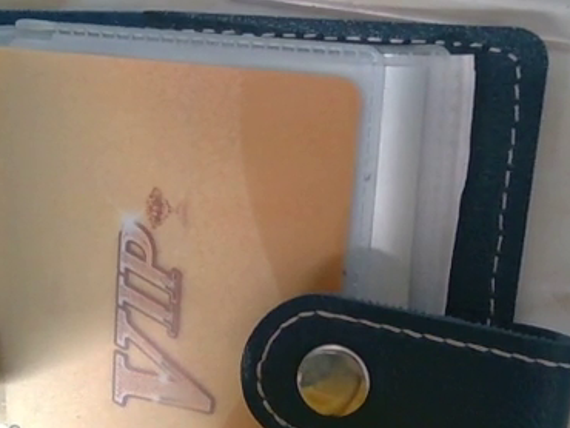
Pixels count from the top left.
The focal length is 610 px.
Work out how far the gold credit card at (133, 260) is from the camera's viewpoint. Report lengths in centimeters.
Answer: 8.9 centimeters
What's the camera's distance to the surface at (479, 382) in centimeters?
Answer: 7.2 centimeters
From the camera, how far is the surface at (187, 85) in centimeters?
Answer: 8.5 centimeters
